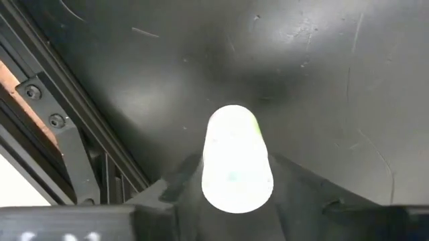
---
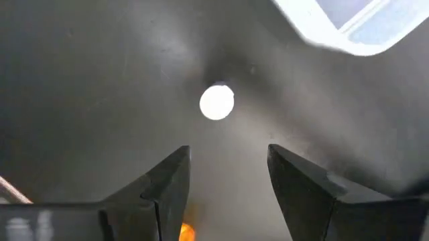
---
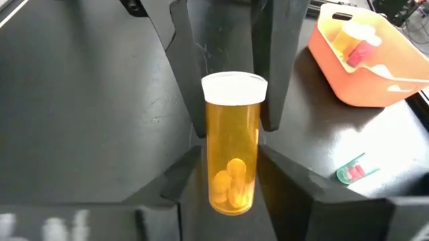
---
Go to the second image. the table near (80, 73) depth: 25 centimetres
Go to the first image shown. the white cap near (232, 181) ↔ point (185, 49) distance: 9 centimetres
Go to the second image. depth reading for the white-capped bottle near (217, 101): 18 centimetres
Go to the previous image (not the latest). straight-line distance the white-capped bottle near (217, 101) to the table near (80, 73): 18 centimetres
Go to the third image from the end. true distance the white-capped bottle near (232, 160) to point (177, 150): 8 centimetres
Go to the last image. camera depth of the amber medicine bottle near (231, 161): 9 centimetres
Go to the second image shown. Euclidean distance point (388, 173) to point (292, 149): 11 centimetres
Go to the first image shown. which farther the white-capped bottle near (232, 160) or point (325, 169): Point (325, 169)
